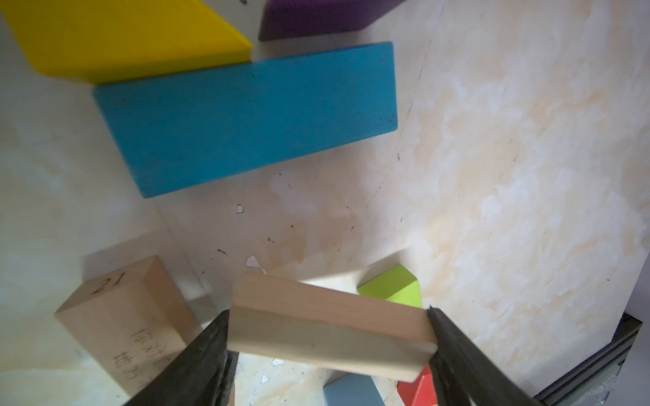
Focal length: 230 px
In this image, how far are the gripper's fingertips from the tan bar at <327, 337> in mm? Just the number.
22
